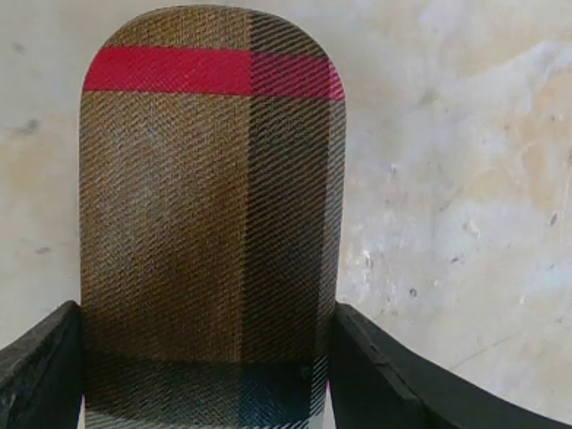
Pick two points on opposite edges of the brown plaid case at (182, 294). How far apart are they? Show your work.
True size ≈ 5.8 cm
Edge pixels: (82, 294), (334, 294)
Apparent size = 334 - 82 = 252 px
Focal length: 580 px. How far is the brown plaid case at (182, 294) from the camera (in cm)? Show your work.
Distance = focal length * true size / apparent size = 580 * 5.8 / 252 = 13.3 cm
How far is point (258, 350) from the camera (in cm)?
12.9
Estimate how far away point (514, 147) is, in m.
0.179
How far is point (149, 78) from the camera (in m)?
0.123
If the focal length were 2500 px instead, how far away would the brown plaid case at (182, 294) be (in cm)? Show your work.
Distance = focal length * true size / apparent size = 2500 * 5.8 / 252 = 57.5 cm
